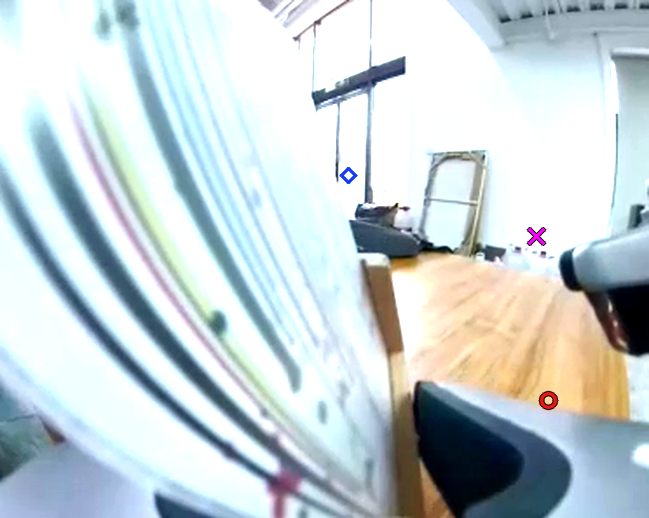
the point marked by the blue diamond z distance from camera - 4.50 m
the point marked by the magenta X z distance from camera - 2.16 m
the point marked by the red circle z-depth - 0.21 m
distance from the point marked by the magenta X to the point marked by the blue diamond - 3.17 m
